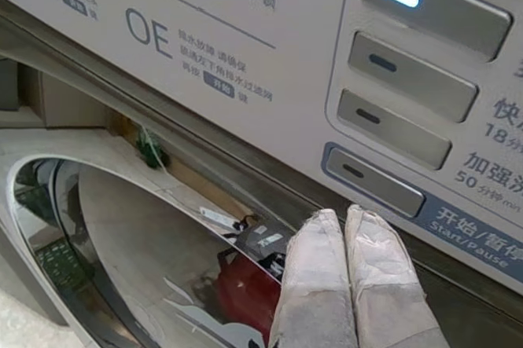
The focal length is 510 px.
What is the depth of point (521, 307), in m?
0.126
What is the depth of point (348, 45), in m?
0.103
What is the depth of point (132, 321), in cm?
59.1
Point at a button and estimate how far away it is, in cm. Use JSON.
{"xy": [443, 92], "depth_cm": 9.9}
